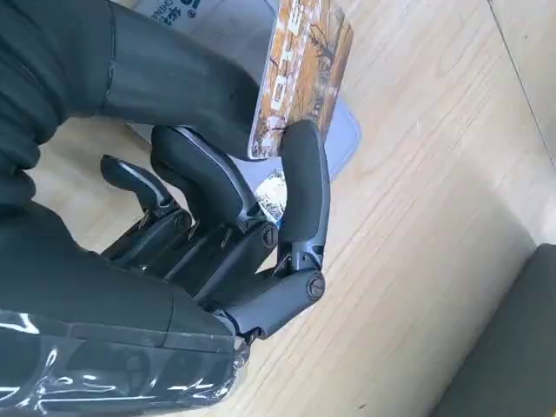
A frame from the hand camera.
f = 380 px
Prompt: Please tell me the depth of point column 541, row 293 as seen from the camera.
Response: about 37.8 centimeters

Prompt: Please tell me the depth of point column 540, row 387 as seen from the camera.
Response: about 32.0 centimeters

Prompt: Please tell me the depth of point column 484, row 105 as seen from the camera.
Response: about 32.3 centimeters

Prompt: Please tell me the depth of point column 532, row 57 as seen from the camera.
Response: about 34.3 centimeters

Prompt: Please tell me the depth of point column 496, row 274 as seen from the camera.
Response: about 40.9 centimeters

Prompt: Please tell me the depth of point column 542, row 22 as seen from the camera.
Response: about 33.6 centimeters

